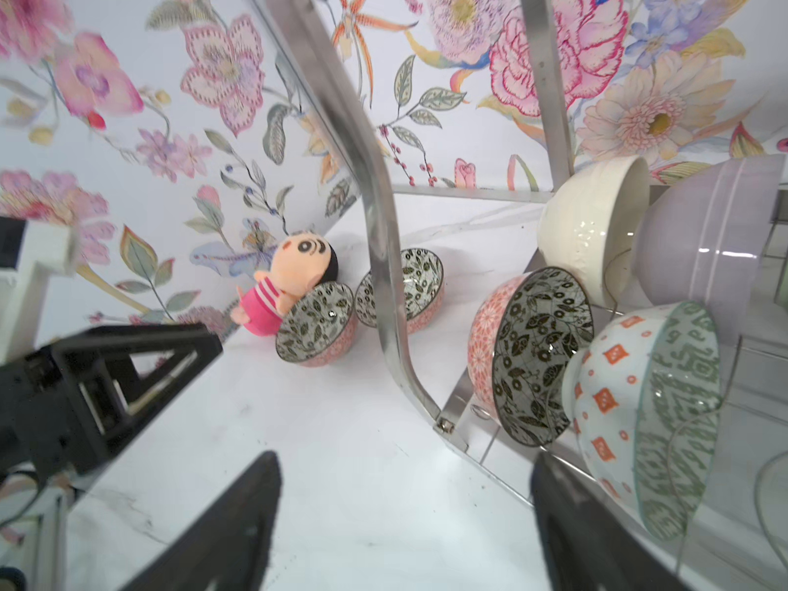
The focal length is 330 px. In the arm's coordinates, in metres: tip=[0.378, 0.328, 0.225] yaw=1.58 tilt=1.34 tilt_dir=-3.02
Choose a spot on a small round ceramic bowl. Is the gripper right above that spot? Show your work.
Small round ceramic bowl: at (318, 325)
Where the gripper would land: (536, 587)
Offset right in the image ≈ -0.217 m
Offset up in the image ≈ 0.279 m
Image right, in the arm's axes = (cos(yaw), sin(yaw)) = (cos(1.58), sin(1.58)) = (-0.009, 1.000)
Image up, in the arm's axes = (-sin(yaw), cos(yaw)) = (-1.000, -0.009)
Move = offset right · image right + offset up · image up = -0.217 · (-0.009, 1.000) + 0.279 · (-1.000, -0.009) = (-0.277, -0.220) m
New position = tip + move = (0.378, 0.328) + (-0.277, -0.220) = (0.101, 0.108) m
Distance to move = √((-0.277)² + (-0.220)²) = 0.354 m
Lined up (within 0.02 m)? 0.354 ≥ 0.02, so no
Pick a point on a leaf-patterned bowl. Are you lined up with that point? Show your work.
Leaf-patterned bowl: at (532, 325)
Where the gripper would land: (536, 587)
Offset right in the image ≈ 0.053 m
Offset up in the image ≈ 0.149 m
Image right, in the arm's axes = (cos(yaw), sin(yaw)) = (cos(1.58), sin(1.58)) = (-0.009, 1.000)
Image up, in the arm's axes = (-sin(yaw), cos(yaw)) = (-1.000, -0.009)
Move = offset right · image right + offset up · image up = 0.053 · (-0.009, 1.000) + 0.149 · (-1.000, -0.009) = (-0.149, 0.052) m
New position = tip + move = (0.378, 0.328) + (-0.149, 0.052) = (0.229, 0.380) m
Distance to move = √((-0.149)² + 0.052²) = 0.158 m
Lined up (within 0.02 m)? 0.158 ≥ 0.02, so no
